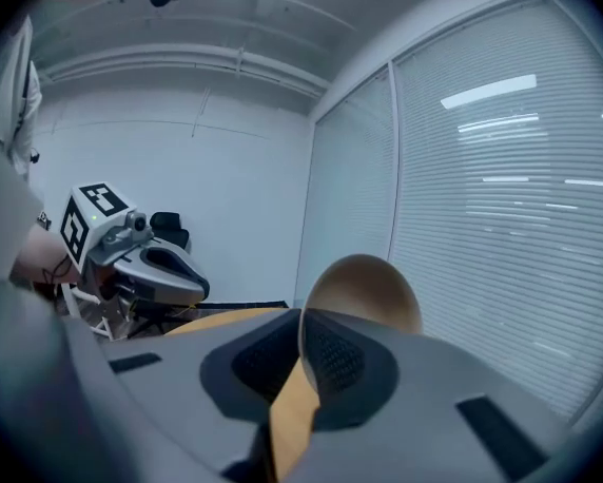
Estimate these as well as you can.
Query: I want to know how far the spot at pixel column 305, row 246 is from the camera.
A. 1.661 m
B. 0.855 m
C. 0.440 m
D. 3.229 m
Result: A
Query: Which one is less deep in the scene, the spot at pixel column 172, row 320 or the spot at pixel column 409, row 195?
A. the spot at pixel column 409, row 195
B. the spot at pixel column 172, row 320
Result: A
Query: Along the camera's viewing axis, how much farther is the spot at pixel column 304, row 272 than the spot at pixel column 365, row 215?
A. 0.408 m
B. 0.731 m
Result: B
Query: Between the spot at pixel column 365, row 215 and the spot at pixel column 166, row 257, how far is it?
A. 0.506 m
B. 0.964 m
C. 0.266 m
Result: B
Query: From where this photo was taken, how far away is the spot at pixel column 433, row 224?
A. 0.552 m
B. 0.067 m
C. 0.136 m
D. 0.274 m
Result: A
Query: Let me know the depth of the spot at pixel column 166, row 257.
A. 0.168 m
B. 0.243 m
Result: A
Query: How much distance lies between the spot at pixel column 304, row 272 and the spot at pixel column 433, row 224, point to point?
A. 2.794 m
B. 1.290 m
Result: B
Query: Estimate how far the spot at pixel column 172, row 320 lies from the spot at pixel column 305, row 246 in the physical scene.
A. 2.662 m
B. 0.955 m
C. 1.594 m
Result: C
